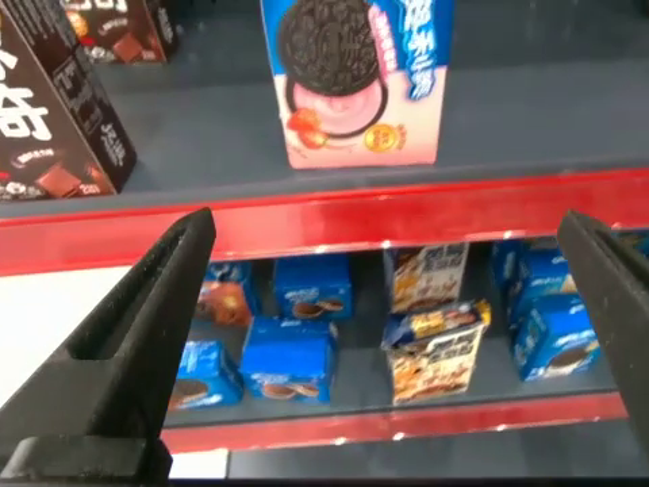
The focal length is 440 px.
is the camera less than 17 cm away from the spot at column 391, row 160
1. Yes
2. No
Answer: 2
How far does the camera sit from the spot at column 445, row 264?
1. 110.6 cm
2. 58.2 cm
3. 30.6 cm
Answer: 2
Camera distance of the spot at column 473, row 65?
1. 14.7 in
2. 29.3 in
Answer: 1
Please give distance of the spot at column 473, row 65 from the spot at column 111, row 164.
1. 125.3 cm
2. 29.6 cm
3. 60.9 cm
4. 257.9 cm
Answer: 2
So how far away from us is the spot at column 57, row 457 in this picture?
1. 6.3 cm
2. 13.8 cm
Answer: 1
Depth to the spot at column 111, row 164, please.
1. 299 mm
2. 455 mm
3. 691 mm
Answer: 1
